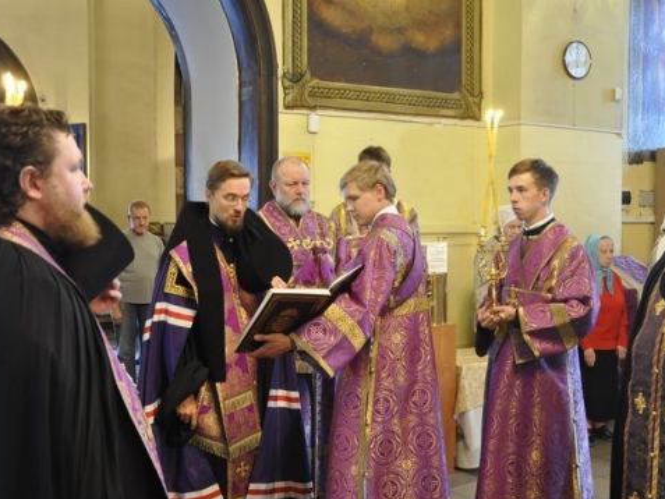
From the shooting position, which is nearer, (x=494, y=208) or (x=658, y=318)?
(x=658, y=318)

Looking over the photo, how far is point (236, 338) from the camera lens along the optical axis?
335cm

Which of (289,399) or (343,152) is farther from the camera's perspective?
(343,152)

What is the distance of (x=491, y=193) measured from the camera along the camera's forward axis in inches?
292

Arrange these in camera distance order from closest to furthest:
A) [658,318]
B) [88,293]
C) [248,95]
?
[88,293] → [658,318] → [248,95]

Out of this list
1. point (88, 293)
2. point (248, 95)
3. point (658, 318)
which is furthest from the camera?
point (248, 95)

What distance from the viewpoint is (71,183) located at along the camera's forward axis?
6.05ft

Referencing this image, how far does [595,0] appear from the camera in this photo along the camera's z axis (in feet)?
25.5

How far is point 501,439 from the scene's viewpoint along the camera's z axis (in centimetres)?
350

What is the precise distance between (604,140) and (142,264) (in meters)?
4.85

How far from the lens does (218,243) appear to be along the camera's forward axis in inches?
133

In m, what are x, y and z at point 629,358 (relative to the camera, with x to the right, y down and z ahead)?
(1.16, 0.43, 3.14)

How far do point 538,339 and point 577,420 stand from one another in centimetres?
42

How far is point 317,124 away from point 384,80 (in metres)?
0.79

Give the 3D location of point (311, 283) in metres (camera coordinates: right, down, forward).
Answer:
(-0.12, 0.19, 4.53)

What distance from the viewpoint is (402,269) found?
3.23 meters

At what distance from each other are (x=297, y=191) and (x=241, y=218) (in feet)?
3.73

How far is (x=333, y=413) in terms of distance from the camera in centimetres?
333

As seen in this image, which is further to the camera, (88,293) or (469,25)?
(469,25)

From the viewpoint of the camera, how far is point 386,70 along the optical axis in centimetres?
691

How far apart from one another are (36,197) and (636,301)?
5.89 meters

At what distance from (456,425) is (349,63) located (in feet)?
10.0

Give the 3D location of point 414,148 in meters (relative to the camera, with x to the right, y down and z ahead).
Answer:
(0.72, -0.89, 7.10)
